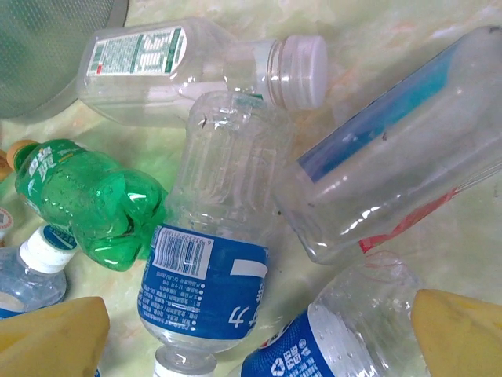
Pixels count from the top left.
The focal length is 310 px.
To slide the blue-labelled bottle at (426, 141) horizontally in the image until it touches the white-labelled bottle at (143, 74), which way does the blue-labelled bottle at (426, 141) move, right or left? Left.
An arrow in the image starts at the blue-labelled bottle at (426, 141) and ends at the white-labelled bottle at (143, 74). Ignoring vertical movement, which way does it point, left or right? Left.
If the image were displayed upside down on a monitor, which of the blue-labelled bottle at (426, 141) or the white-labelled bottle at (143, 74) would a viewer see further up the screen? The blue-labelled bottle.
